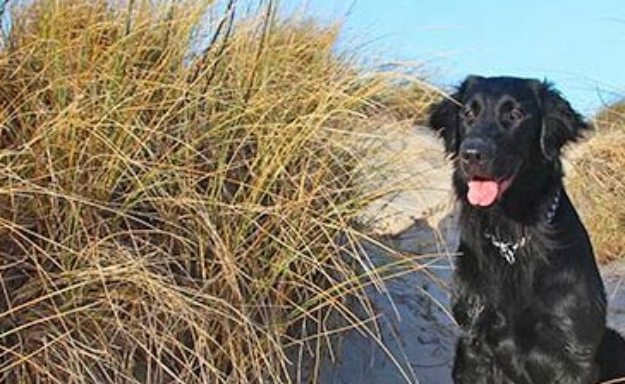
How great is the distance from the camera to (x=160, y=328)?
296 centimetres

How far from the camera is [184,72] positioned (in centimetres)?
351

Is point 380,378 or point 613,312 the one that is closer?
point 380,378

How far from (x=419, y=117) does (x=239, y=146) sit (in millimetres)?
1078

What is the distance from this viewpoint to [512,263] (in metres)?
3.28

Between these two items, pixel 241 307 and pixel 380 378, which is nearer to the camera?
pixel 241 307

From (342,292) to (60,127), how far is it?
1.00m

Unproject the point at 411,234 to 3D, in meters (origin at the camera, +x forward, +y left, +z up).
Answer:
(5.75, -0.54, -0.23)

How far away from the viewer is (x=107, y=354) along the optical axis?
2.77 meters

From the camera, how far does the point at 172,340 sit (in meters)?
2.86

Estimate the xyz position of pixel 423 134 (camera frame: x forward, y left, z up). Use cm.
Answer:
(569, -60, 31)

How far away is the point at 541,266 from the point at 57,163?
58.5 inches

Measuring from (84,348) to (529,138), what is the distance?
1.54 m

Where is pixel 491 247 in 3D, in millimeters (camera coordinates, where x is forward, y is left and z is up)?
(3321, -570, -177)

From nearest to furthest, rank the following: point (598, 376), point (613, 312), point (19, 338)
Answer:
point (19, 338), point (598, 376), point (613, 312)

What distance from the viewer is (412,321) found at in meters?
4.46

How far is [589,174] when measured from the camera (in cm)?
592

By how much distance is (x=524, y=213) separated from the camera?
3.33m

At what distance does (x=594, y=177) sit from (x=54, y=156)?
3630 millimetres

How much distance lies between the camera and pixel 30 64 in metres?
3.35

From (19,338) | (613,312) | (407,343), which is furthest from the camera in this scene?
(613,312)

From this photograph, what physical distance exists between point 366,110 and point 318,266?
1.15 m

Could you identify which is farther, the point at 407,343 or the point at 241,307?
the point at 407,343
